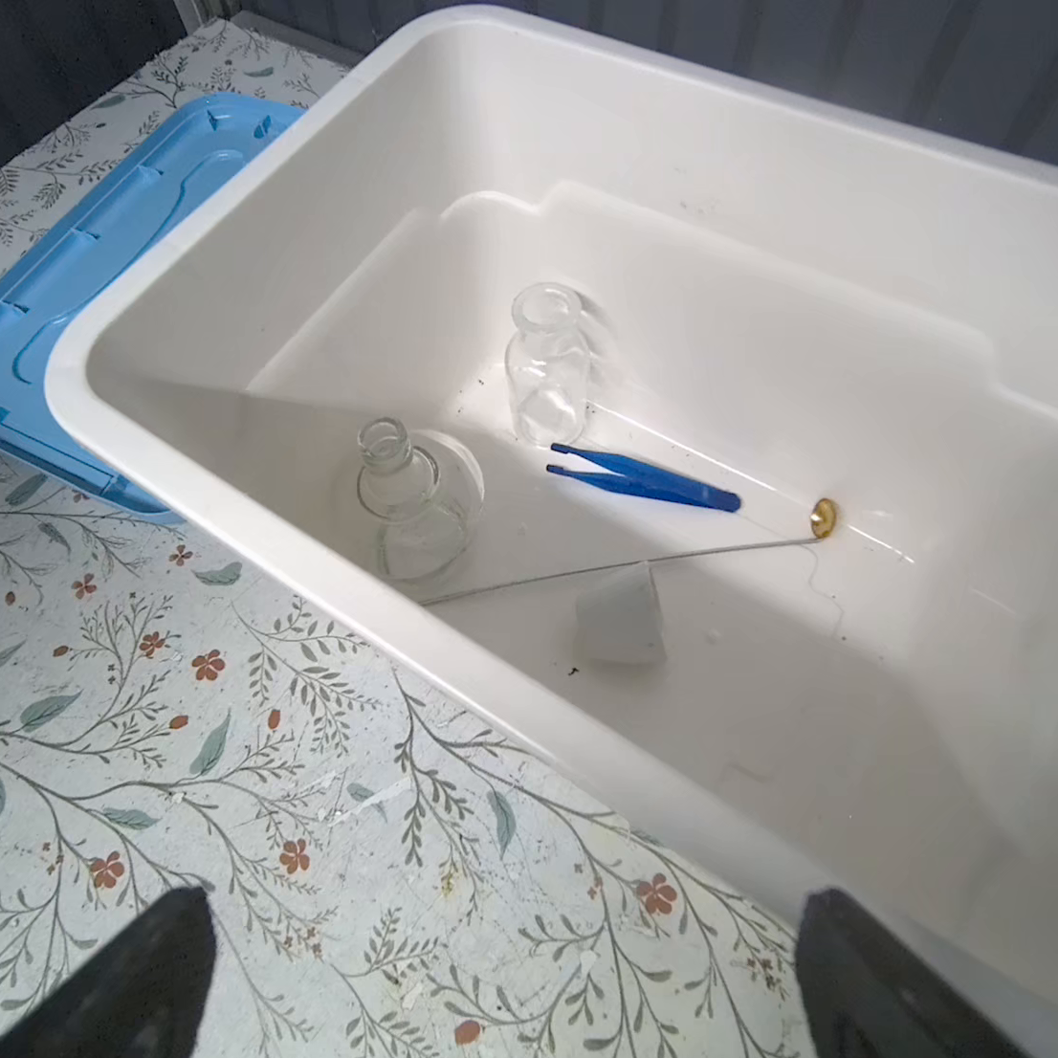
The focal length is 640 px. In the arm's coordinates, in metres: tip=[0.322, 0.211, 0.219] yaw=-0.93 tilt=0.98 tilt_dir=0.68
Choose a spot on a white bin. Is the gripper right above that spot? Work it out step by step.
White bin: pixel (1053, 624)
Going straight down, the gripper lands at: (524, 936)
Error right in the picture ≈ 0.178 m
Error up in the picture ≈ 0.083 m
Picture right, in the arm's axes = (cos(yaw), sin(yaw)) = (cos(-0.93), sin(-0.93)) = (0.598, -0.802)
Picture up, in the arm's axes = (-sin(yaw), cos(yaw)) = (0.802, 0.598)
Move = error right · picture right + error up · picture up = 0.178 · (0.598, -0.802) + 0.083 · (0.802, 0.598) = (0.173, -0.093) m
New position = tip + move = (0.322, 0.211) + (0.173, -0.093) = (0.495, 0.118) m
Distance to move = √(0.173² + (-0.093)²) = 0.196 m
Lined up (within 0.02 m)? 0.196 ≥ 0.02, so no
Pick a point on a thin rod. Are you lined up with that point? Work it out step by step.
Thin rod: pixel (454, 595)
Going straight down, the gripper lands at: (524, 936)
Error right in the picture ≈ -0.034 m
Error up in the picture ≈ 0.148 m
Picture right, in the arm's axes = (cos(yaw), sin(yaw)) = (cos(-0.93), sin(-0.93)) = (0.598, -0.802)
Picture up, in the arm's axes = (-sin(yaw), cos(yaw)) = (0.802, 0.598)
Move = error right · picture right + error up · picture up = -0.034 · (0.598, -0.802) + 0.148 · (0.802, 0.598) = (0.098, 0.116) m
New position = tip + move = (0.322, 0.211) + (0.098, 0.116) = (0.420, 0.327) m
Distance to move = √(0.098² + 0.116²) = 0.152 m
Lined up (within 0.02 m)? 0.152 ≥ 0.02, so no
